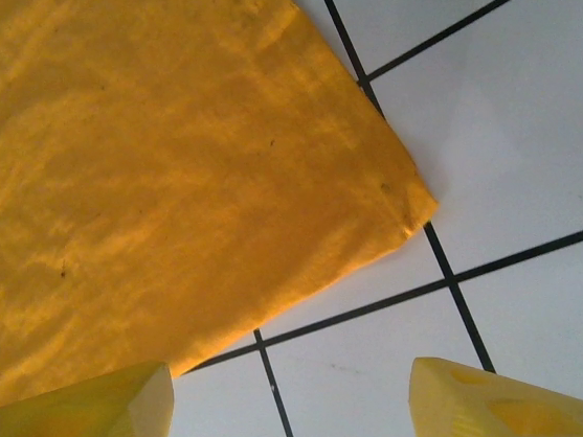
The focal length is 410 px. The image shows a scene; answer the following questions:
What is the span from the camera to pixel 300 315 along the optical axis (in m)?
0.20

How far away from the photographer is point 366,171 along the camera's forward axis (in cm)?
19.1

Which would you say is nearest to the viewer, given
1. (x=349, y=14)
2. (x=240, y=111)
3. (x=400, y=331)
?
(x=400, y=331)

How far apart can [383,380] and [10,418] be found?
15.1cm

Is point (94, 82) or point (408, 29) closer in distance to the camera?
point (408, 29)

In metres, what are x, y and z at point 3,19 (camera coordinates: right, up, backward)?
(-0.236, 0.163, -0.334)

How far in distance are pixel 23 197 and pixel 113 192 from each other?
0.324 feet

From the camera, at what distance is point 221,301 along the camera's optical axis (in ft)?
0.73

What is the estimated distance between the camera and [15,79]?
12.59 inches

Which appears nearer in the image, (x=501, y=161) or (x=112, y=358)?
(x=501, y=161)

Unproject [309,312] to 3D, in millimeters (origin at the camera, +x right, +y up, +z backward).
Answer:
(9, -46, -200)

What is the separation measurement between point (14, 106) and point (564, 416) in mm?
384

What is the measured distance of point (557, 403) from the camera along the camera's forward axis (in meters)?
0.07

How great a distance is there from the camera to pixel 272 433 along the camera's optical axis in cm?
20.5

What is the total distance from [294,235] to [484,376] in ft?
0.44

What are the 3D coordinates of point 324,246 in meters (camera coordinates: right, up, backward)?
(0.016, -0.013, -0.197)

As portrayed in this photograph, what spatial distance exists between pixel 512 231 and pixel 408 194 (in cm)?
4.3

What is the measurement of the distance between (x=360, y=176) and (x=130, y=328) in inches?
6.63

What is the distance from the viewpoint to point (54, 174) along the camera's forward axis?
11.50 inches

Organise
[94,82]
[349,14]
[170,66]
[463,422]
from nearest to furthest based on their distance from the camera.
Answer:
1. [463,422]
2. [349,14]
3. [170,66]
4. [94,82]

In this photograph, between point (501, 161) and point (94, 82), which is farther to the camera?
point (94, 82)

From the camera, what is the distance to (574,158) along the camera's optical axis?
0.16m

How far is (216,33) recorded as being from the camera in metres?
0.24
